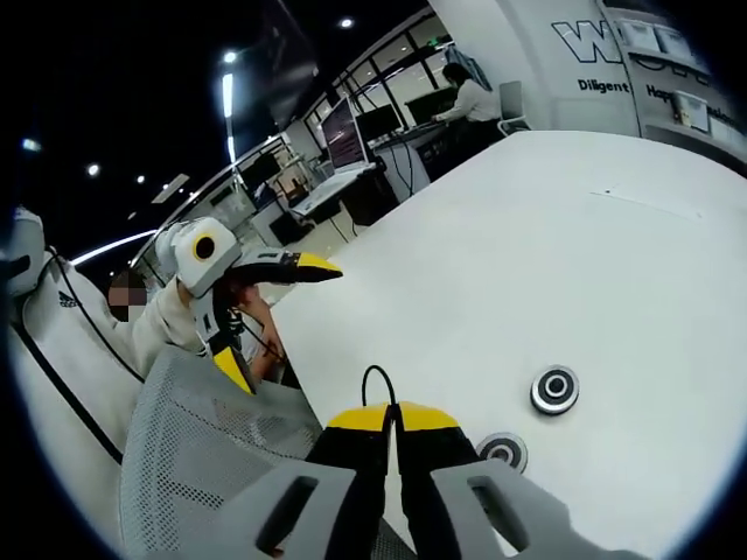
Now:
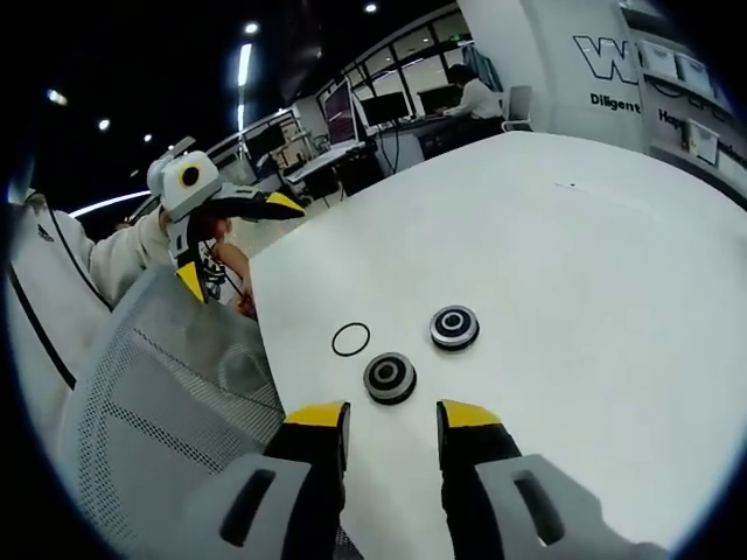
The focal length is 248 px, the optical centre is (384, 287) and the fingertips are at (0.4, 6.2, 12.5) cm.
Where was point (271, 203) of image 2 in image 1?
[303, 266]
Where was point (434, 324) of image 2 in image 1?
[537, 389]
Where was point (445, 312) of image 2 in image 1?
[548, 374]
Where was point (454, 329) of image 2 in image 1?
[558, 396]
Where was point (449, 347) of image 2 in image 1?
[551, 413]
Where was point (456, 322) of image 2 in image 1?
[560, 387]
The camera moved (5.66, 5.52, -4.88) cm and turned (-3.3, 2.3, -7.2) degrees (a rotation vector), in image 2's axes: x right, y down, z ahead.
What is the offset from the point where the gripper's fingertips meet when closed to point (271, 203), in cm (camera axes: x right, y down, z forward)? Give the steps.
Same point in image 1: (303, 266)
Lens distortion: too large to triangulate
Estimated depth ~ 24.2 cm
Right of the camera ~ -12.4 cm
Down from the camera ~ -9.2 cm
From the fingertips = (right, down, depth) - fingertips = (-12.4, -9.2, 24.2) - (0.4, 6.2, 12.5) = (-12.8, -15.4, 11.7) cm
Between the fingers? no
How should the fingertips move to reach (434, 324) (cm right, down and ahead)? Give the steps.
Same point in image 1: (537, 389)
Lens distortion: too large to triangulate
Estimated depth ~ 21.1 cm
Right of the camera ~ 4.4 cm
Down from the camera ~ 3.3 cm
From the fingertips = (right, down, depth) - fingertips = (4.4, 3.3, 21.1) - (0.4, 6.2, 12.5) = (4.0, -2.9, 8.6) cm
Between the fingers? no
